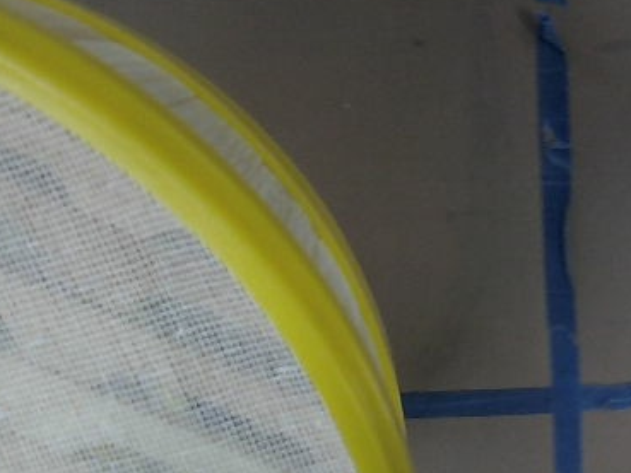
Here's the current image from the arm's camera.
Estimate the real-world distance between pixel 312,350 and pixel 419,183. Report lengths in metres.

Looks like 0.17 metres.

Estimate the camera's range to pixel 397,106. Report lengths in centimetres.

I'd estimate 27 centimetres.

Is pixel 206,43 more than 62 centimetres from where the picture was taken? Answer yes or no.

no

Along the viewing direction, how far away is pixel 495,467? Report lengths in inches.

11 inches from the camera.

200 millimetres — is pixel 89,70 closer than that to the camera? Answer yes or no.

yes

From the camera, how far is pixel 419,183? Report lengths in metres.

Pixel 419,183 sits about 0.27 metres away.

